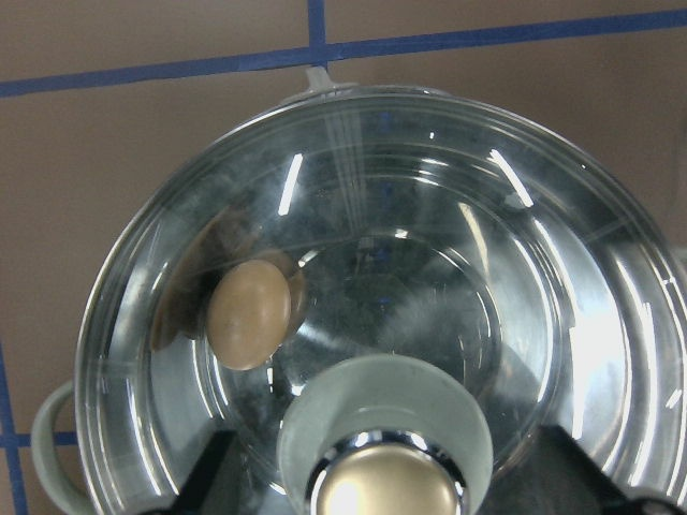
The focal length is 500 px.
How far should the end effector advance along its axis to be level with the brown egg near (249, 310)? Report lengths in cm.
9.2
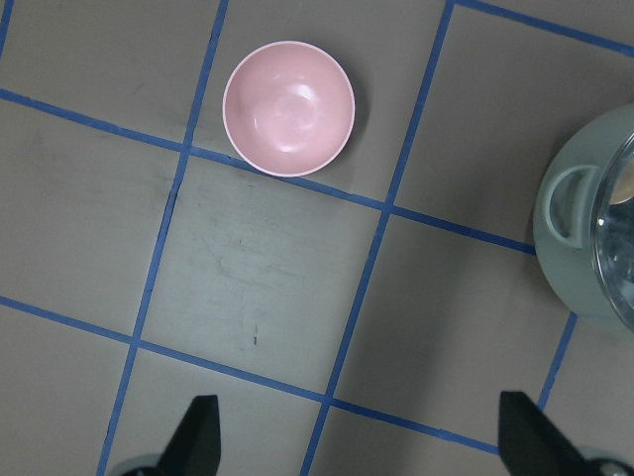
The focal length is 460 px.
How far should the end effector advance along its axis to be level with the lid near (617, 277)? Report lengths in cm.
24.5
